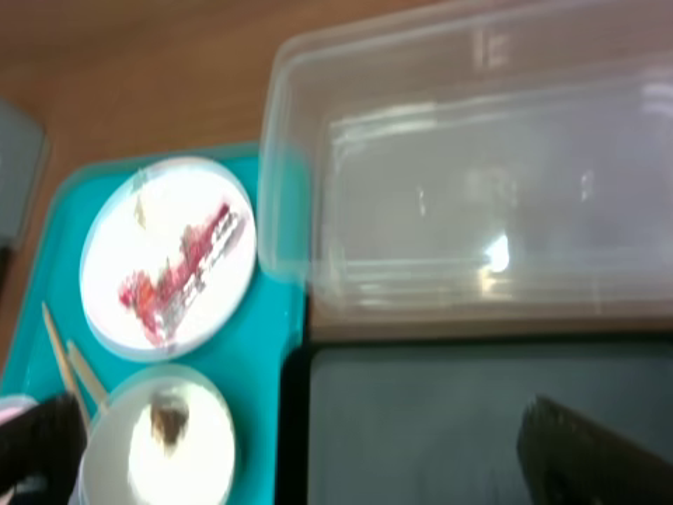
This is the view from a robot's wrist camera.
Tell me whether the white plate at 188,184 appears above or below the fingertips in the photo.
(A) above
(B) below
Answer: A
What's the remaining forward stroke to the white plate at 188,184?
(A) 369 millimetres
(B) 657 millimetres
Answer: A
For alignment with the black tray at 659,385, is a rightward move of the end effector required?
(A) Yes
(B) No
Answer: A
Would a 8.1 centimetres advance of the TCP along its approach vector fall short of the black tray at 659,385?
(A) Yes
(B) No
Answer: A
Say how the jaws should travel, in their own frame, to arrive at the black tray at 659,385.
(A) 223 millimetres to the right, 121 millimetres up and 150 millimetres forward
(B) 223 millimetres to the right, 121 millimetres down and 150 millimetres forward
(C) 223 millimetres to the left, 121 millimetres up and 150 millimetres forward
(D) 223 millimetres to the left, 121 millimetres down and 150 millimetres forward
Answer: B
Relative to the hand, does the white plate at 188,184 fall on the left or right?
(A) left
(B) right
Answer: A
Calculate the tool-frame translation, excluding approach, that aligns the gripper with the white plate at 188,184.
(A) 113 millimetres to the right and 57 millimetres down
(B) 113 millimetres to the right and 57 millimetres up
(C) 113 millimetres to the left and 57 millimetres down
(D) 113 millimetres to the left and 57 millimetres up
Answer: C
